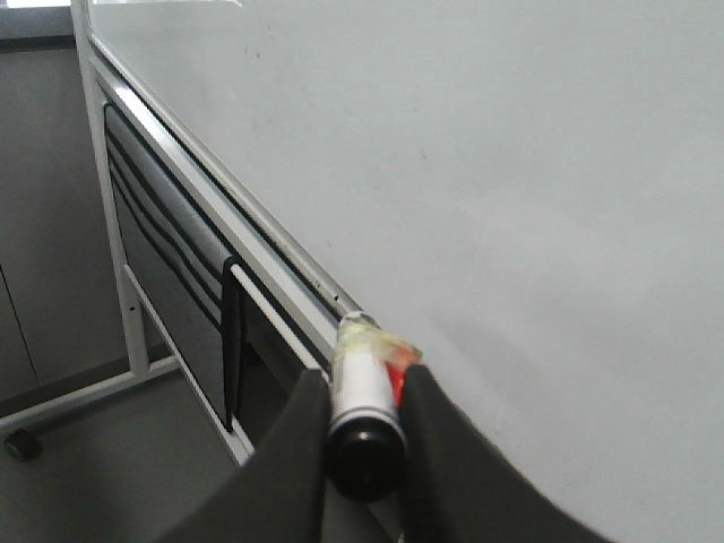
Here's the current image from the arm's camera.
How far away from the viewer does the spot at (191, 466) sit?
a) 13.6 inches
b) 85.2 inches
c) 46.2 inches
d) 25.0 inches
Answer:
c
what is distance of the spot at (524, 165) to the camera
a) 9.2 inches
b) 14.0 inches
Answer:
a
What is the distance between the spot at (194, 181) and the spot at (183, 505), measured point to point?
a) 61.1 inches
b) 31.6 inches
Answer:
b
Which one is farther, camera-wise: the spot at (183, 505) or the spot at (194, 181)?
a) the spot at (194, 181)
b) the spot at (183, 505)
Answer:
b
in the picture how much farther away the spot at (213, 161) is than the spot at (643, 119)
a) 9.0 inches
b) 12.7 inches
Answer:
b
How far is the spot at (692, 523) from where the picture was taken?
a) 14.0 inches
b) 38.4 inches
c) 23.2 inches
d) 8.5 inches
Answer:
d
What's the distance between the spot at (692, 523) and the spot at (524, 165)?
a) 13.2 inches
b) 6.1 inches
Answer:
b
